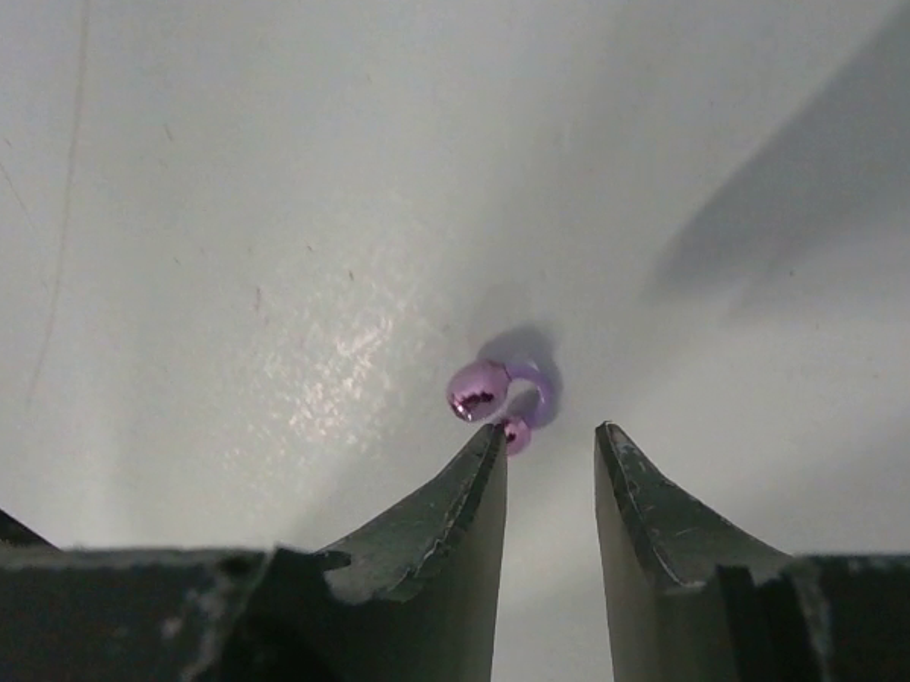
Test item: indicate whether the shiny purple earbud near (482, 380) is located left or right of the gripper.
left
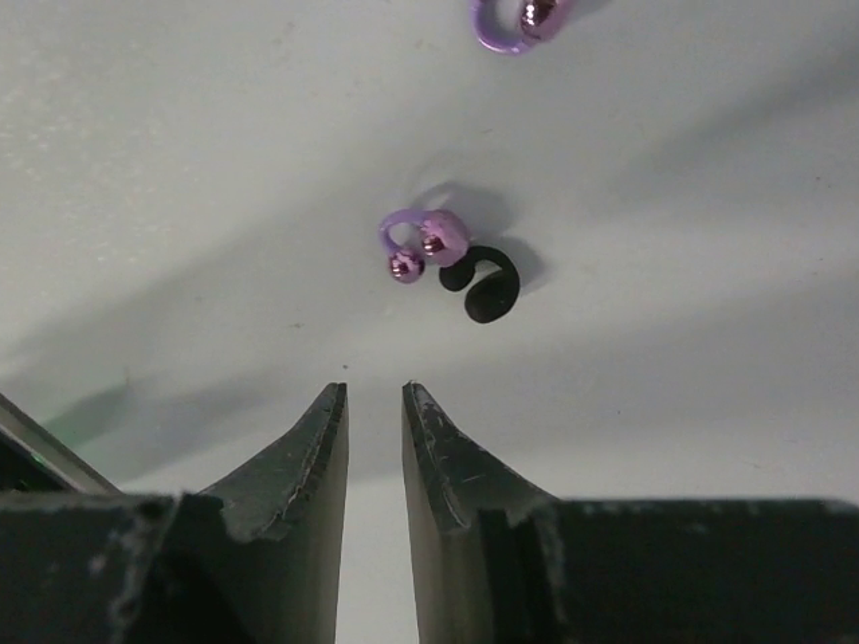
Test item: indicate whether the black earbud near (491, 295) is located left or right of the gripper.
right
